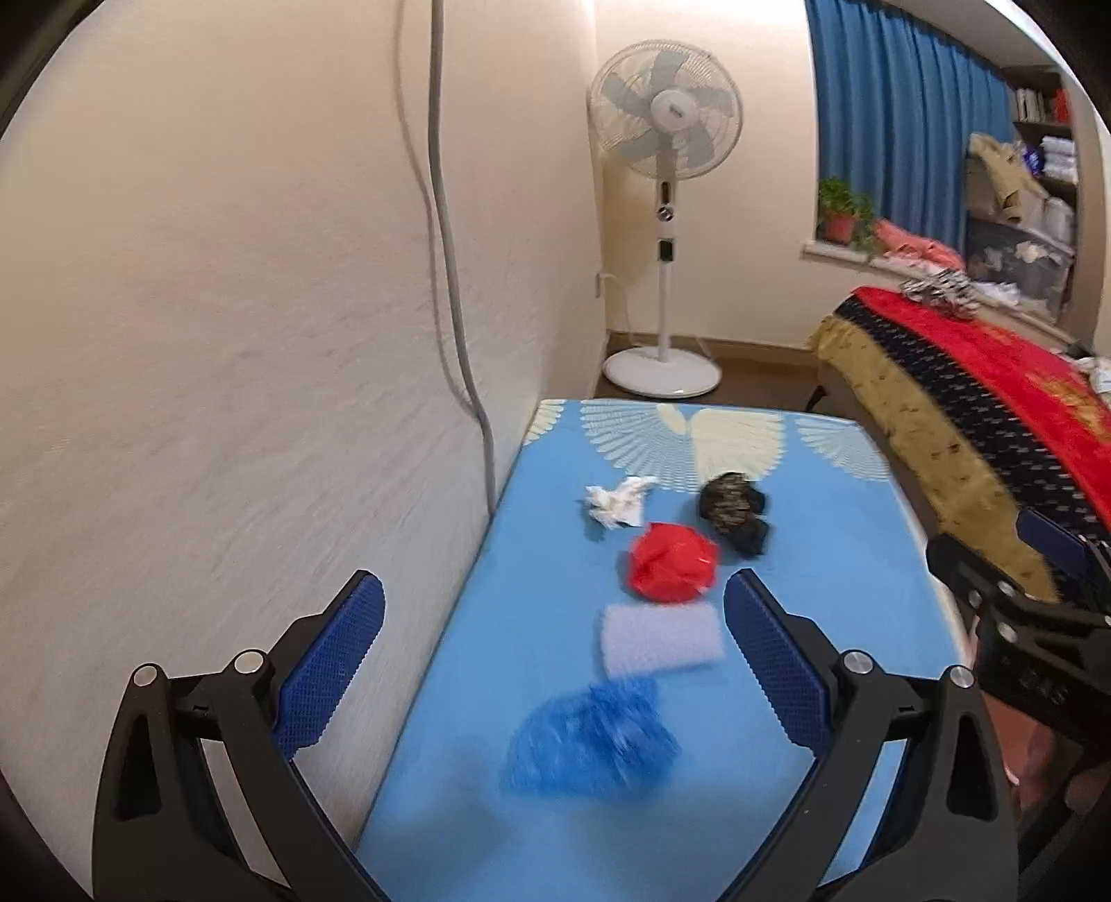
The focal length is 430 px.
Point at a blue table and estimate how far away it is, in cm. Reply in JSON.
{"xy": [820, 556], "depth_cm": 34.4}
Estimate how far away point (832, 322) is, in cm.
100.3
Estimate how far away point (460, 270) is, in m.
0.304
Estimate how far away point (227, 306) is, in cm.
11.3
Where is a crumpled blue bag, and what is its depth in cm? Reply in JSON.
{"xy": [591, 746], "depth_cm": 22.3}
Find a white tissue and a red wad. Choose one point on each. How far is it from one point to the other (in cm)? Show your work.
White tissue: pixel (619, 501), depth ≈ 40.3 cm
Red wad: pixel (671, 563), depth ≈ 33.2 cm
Offset across the image ≈ 5.5 cm
Depth offset = 40.3 - 33.2 = 7.1 cm
Distance = √(offset across the image² + depth offset²) = √(5.5² + 7.1²) = 9.0 cm
